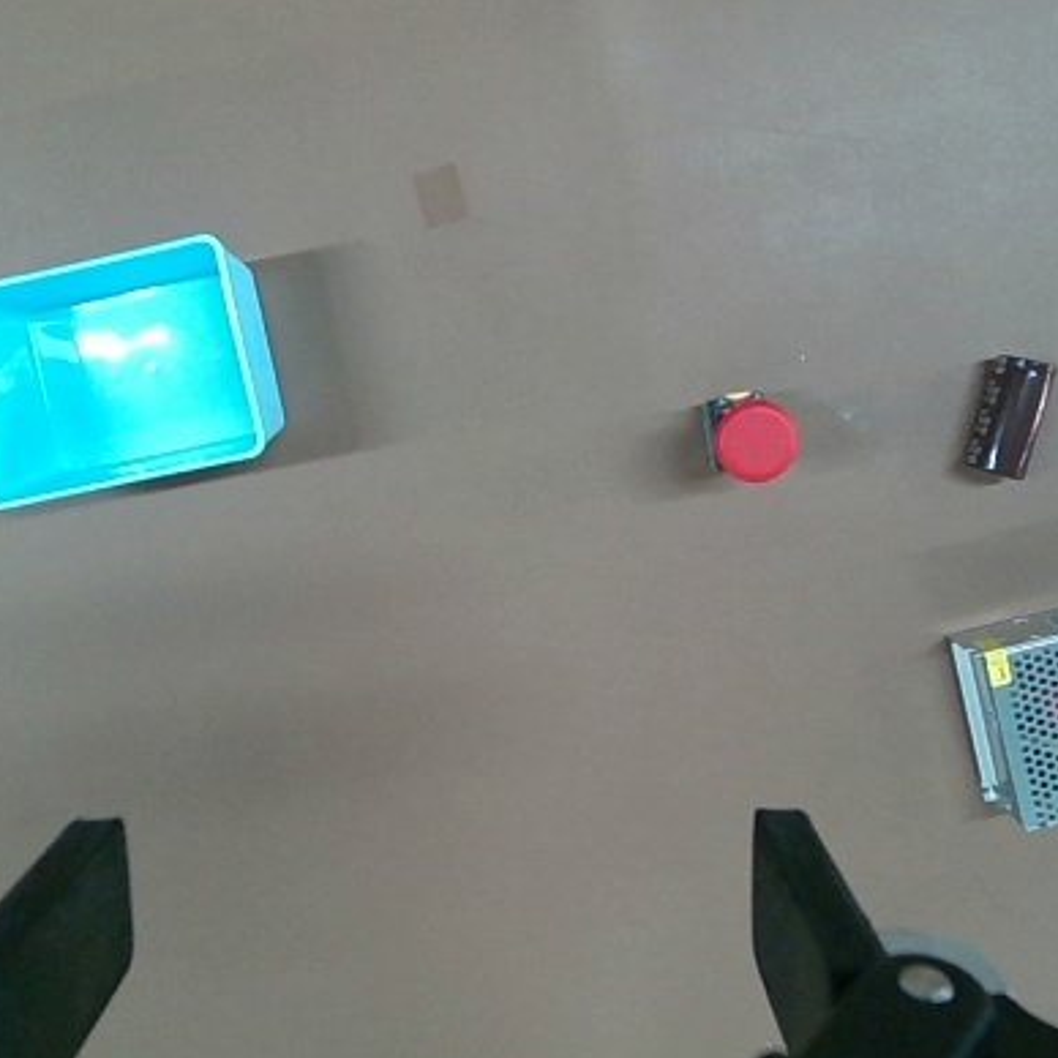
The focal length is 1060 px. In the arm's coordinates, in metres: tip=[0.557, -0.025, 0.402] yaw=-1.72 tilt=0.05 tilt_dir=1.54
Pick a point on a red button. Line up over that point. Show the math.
Red button: at (756, 434)
Where the gripper would land: (533, 482)
Offset right in the picture: about 0.107 m
Offset up in the picture: about 0.031 m
Picture right, in the arm's axes = (cos(yaw), sin(yaw)) = (cos(-1.72), sin(-1.72)) = (-0.149, -0.989)
Picture up, in the arm's axes = (-sin(yaw), cos(yaw)) = (0.989, -0.149)
Move = offset right * picture right + offset up * picture up = 0.107 * (-0.149, -0.989) + 0.031 * (0.989, -0.149) = (0.015, -0.110) m
New position = tip + move = (0.557, -0.025) + (0.015, -0.110) = (0.572, -0.135) m
Length of the move = sqrt(0.015^2 + (-0.110)^2) = 0.111 m
Lined up to begin with (within 0.02 m)? 0.111 >= 0.02, so no
